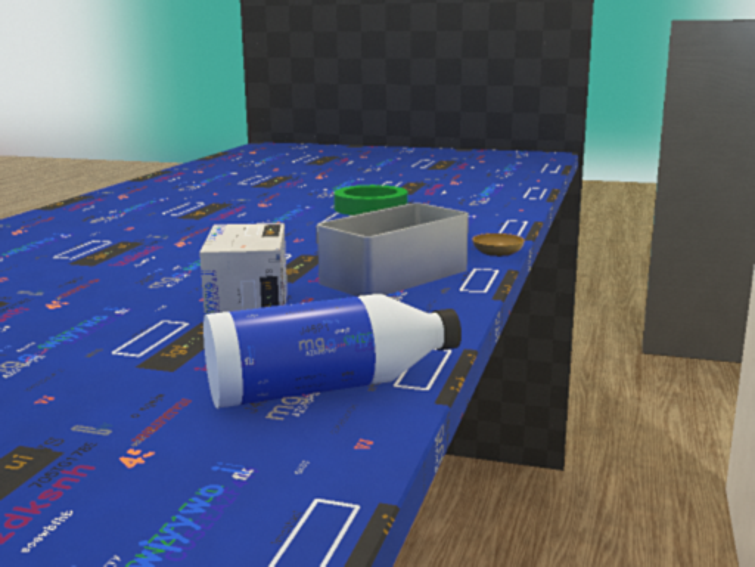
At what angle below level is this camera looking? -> 17°
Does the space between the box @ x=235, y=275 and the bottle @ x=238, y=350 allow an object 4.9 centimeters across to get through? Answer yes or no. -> Yes
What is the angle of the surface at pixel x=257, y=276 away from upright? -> 0°
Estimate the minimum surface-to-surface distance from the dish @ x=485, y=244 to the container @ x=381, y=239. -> 4.5 centimeters
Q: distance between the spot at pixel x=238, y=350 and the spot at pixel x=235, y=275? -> 17.9 centimeters
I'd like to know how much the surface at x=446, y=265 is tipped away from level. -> 90°
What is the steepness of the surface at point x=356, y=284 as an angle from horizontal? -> 90°
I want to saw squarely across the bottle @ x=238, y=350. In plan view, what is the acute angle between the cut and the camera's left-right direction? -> 71°
